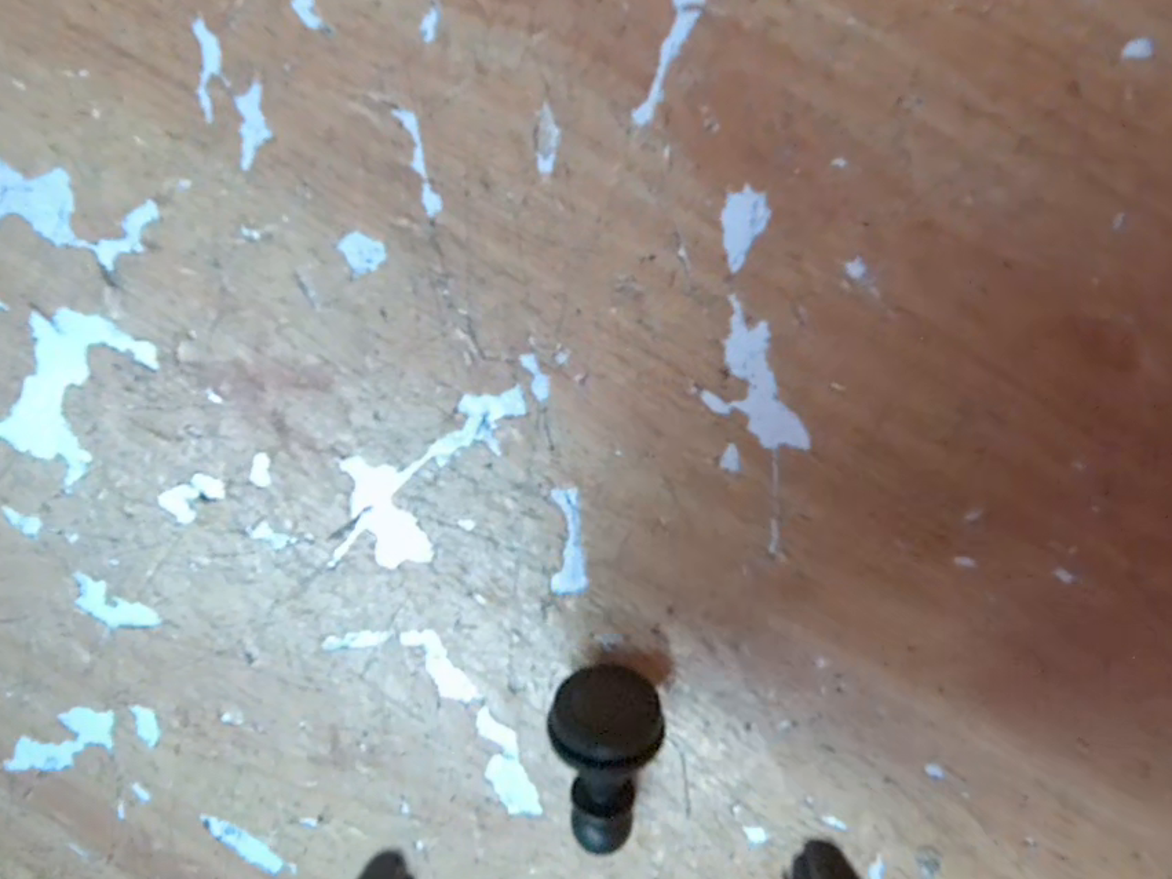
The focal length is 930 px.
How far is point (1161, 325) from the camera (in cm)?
11.4
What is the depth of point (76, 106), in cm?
12.9
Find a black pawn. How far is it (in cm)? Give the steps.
Position in the image: (603, 721)
Opposite edges: (591, 667), (632, 823)
Span in pixels = √((632 − 591)² + (823 − 667)²) = 161 px
True span ≈ 2.2 cm
Depth = focal length × true span ÷ span in pixels = 930 × 2.2 ÷ 161 = 12.7 cm
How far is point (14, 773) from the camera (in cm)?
15.1
